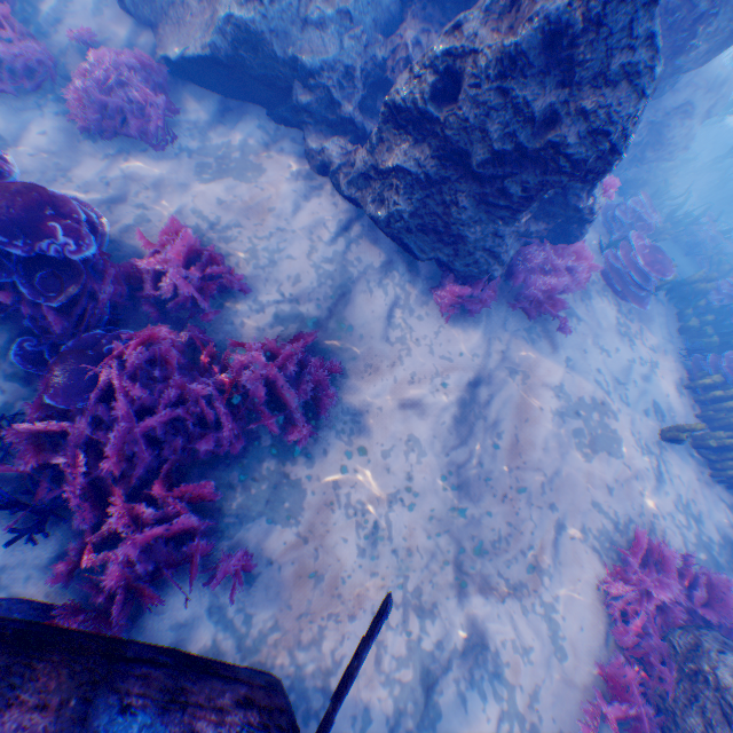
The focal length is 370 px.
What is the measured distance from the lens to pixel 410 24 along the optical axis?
588 cm

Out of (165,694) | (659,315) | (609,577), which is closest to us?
(165,694)

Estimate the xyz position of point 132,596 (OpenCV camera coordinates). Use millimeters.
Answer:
(-2051, 2011, 3209)

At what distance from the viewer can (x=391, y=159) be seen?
4.91 meters

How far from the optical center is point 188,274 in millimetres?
4672

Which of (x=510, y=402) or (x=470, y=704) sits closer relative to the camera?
(x=470, y=704)

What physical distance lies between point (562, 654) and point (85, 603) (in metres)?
5.31

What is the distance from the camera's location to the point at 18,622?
2350 millimetres

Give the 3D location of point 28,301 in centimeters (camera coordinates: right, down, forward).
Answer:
(-357, -68, 386)

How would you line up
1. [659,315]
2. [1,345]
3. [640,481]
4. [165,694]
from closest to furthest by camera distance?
[165,694] → [1,345] → [640,481] → [659,315]

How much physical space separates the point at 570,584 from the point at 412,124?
643 cm

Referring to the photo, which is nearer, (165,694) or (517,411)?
(165,694)

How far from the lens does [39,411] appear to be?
351cm

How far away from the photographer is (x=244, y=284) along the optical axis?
515 centimetres

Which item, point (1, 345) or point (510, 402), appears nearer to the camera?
point (1, 345)

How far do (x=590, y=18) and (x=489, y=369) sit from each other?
13.7 feet

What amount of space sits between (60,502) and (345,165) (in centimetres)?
564

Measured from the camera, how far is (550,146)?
4.09 metres

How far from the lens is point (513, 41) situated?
3686 mm

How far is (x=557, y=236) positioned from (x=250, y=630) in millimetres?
7738

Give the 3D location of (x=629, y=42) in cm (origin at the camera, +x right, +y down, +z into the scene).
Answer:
(250, -308, 348)

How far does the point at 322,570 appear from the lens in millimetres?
4105

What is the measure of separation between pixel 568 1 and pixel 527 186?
1625 mm
